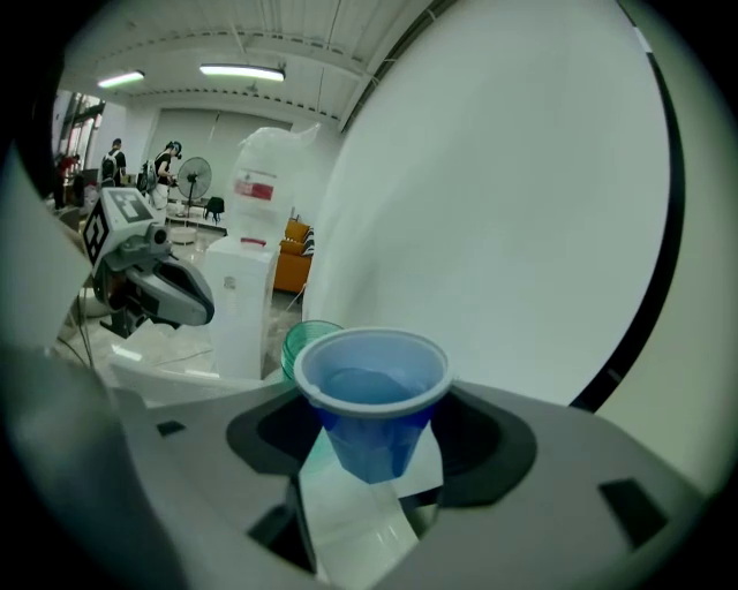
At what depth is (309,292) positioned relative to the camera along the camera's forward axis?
1.375 meters

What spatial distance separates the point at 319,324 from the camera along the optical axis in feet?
0.543

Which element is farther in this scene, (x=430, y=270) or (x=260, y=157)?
(x=260, y=157)

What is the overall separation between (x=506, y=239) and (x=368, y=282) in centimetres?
27.2

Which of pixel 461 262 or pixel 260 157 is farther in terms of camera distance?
pixel 260 157

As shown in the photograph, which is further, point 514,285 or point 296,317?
point 296,317

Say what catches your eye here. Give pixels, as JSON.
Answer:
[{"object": "small blue cup", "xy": [371, 398]}]

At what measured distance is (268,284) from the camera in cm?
75.3

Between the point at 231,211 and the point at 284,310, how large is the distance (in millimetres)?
1247

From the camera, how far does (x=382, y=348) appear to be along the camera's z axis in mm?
102

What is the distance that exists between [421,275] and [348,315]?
0.260 m

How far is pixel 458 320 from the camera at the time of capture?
6.09 inches

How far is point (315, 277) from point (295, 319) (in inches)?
24.89

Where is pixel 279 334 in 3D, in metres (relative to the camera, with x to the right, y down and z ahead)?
(-0.801, 0.366, 1.367)

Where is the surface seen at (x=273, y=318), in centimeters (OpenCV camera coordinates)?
(-92.7, 24.8, 149.0)

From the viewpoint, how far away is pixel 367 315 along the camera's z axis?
0.337m

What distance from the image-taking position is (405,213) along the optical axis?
0.279 m

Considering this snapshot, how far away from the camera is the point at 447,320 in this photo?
165 millimetres
